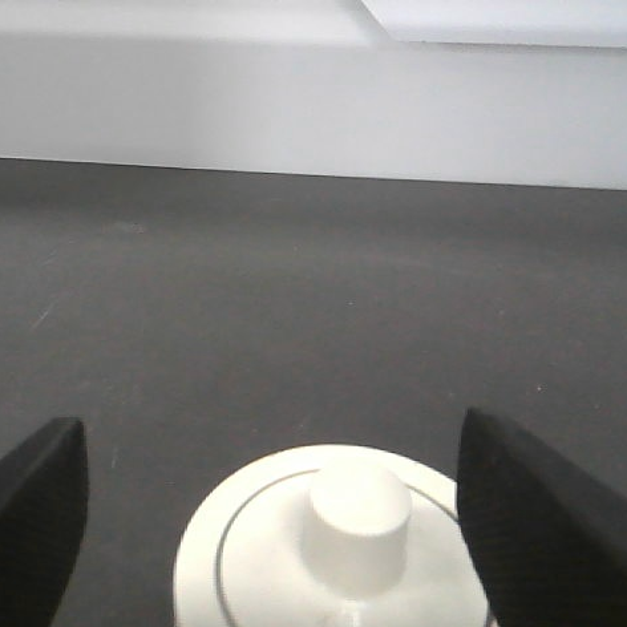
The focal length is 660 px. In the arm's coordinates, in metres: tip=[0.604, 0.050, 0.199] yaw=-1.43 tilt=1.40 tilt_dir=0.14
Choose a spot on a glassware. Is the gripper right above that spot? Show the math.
Glassware: pixel (338, 559)
Where the gripper would land: (262, 604)
Offset right in the image ~ 0.016 m
Offset up in the image ~ 0.003 m
Image right, in the arm's axes = (cos(yaw), sin(yaw)) = (cos(-1.43), sin(-1.43)) = (0.140, -0.990)
Image up, in the arm's axes = (-sin(yaw), cos(yaw)) = (0.990, 0.140)
Move = offset right * image right + offset up * image up = 0.016 * (0.140, -0.990) + 0.003 * (0.990, 0.140) = (0.005, -0.015) m
New position = tip + move = (0.604, 0.050) + (0.005, -0.015) = (0.609, 0.035) m
Distance to move = sqrt(0.005**2 + (-0.015)**2) = 0.016 m
Lined up (within 0.02 m)? 0.016 < 0.02, so yes
